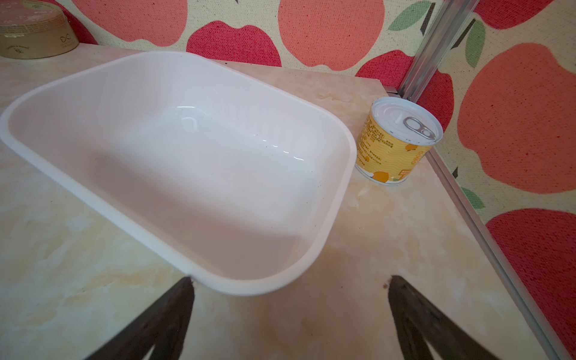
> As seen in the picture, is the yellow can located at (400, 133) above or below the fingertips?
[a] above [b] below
a
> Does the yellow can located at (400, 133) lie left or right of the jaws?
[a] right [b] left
a
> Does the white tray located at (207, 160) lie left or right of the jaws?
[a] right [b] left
b
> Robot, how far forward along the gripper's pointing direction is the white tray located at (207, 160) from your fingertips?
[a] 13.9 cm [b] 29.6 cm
a
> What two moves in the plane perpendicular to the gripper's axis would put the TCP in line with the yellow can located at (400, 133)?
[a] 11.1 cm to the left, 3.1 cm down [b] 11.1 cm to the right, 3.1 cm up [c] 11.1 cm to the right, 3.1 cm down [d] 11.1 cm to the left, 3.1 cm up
b
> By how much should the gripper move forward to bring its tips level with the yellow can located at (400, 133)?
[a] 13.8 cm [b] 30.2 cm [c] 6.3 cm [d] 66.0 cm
a
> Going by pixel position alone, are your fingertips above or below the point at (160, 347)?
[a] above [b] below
a
